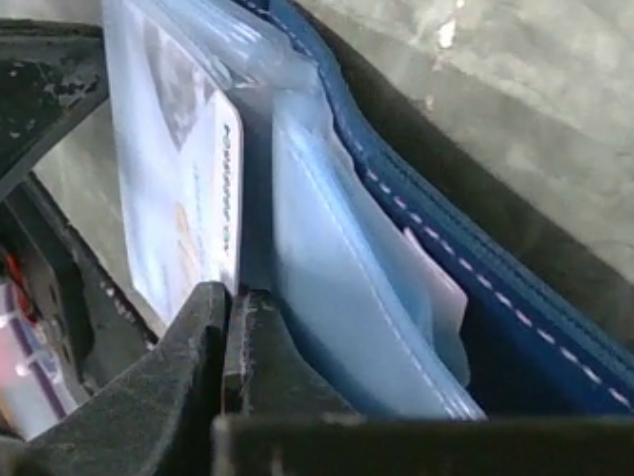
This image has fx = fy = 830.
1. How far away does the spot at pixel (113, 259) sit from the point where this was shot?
Approximately 0.279 meters.
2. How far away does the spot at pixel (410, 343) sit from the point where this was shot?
Approximately 0.109 meters.
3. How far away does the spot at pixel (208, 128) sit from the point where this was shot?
Approximately 0.139 meters.
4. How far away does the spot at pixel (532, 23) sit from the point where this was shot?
Approximately 0.096 meters.
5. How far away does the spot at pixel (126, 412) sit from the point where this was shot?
Approximately 0.088 meters.
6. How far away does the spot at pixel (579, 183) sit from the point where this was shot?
Approximately 0.099 meters.
